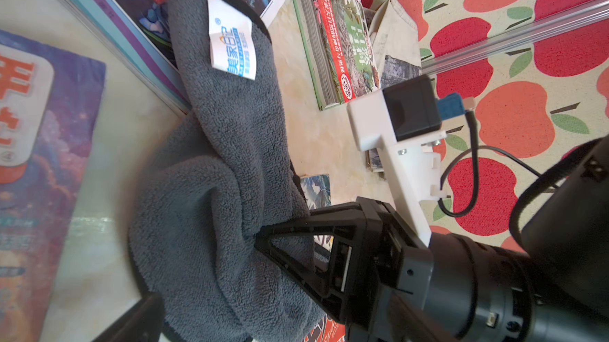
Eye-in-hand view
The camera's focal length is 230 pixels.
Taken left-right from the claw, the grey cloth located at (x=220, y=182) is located 0.031 m left.
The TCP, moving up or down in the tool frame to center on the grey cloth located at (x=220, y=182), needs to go 0.024 m up.
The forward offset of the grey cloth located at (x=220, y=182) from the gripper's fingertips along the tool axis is 0.050 m.
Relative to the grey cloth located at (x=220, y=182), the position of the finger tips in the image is lower.
